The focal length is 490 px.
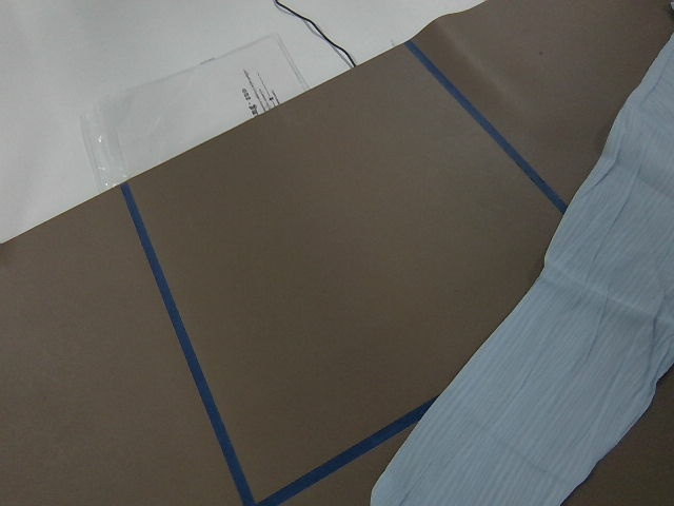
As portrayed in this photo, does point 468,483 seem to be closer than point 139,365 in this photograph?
Yes

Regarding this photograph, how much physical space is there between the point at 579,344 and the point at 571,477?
11.3 centimetres

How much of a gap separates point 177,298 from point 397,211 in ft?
0.813

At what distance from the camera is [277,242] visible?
52.2 centimetres

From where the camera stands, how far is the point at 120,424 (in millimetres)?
457

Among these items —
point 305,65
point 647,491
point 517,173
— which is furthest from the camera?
point 305,65

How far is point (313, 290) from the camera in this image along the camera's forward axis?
1.622 ft

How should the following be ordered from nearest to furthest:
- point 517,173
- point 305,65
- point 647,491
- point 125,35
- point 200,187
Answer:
point 647,491 < point 517,173 < point 200,187 < point 305,65 < point 125,35

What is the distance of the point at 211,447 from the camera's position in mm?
439

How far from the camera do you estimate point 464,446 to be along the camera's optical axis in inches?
16.37

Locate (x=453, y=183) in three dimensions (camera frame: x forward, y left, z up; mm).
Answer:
(531, -125, 78)

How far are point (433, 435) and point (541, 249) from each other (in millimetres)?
211

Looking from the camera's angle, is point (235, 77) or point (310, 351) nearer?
point (310, 351)

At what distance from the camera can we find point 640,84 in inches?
22.00

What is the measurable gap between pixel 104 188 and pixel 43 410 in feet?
1.137

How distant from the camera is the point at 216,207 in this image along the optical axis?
0.551m

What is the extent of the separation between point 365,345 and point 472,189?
0.671 feet

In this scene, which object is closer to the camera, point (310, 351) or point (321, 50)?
point (310, 351)

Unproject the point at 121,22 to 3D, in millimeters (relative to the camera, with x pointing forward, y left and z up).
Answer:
(873, 386, 417)

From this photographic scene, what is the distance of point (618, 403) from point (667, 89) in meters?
0.367

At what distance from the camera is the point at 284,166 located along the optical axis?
567mm

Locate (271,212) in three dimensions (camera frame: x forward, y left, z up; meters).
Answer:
(0.540, 0.073, 0.048)

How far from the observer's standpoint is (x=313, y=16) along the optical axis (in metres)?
0.826
